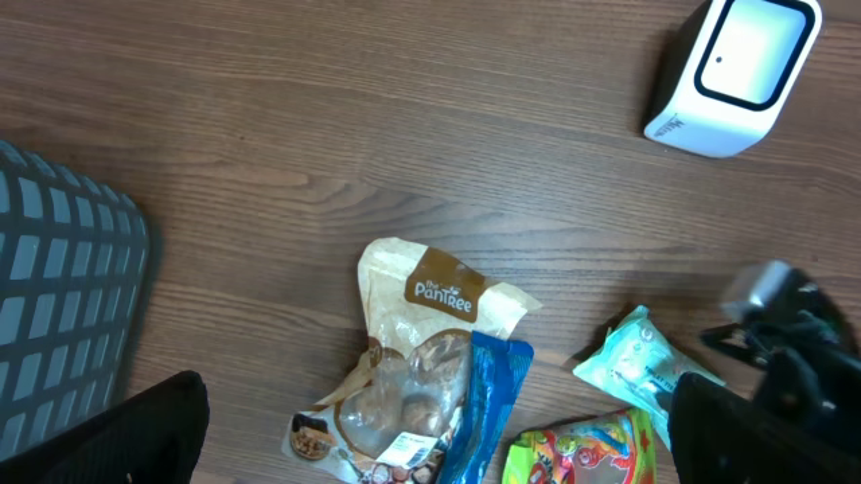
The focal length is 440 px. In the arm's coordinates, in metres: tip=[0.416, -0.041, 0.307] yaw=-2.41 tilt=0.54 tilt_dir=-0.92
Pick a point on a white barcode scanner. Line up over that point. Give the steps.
White barcode scanner: pixel (740, 49)
Where the gripper would land: (413, 312)
Gap right in the image: about 0.262 m
Gap up in the image: about 0.218 m
Image right, in the arm's axes = (cos(yaw), sin(yaw)) = (cos(-2.41), sin(-2.41)) = (-0.744, -0.668)
Image up, in the arm's axes = (-sin(yaw), cos(yaw)) = (0.668, -0.744)
Move = gap right * image right + gap up * image up = 0.262 * (-0.744, -0.668) + 0.218 * (0.668, -0.744) = (-0.049, -0.337) m
Target = tip + move = (0.416, -0.041) + (-0.049, -0.337) = (0.367, -0.378) m
Length of the move = sqrt((-0.049)^2 + (-0.337)^2) = 0.341 m
Lined up before moving (within 0.02 m)? 0.341 >= 0.02, so no
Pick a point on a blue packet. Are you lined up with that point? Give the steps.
Blue packet: pixel (501, 356)
Where the gripper would land: (413, 312)
Gap right in the image: about 0.076 m
Gap up in the image: about -0.038 m
Image right, in the arm's axes = (cos(yaw), sin(yaw)) = (cos(-2.41), sin(-2.41)) = (-0.744, -0.668)
Image up, in the arm's axes = (-sin(yaw), cos(yaw)) = (0.668, -0.744)
Move = gap right * image right + gap up * image up = 0.076 * (-0.744, -0.668) + (-0.038) * (0.668, -0.744) = (-0.082, -0.022) m
Target = tip + move = (0.416, -0.041) + (-0.082, -0.022) = (0.334, -0.063) m
Length of the move = sqrt((-0.082)^2 + (-0.022)^2) = 0.085 m
Lined up (within 0.02 m)? 0.085 >= 0.02, so no
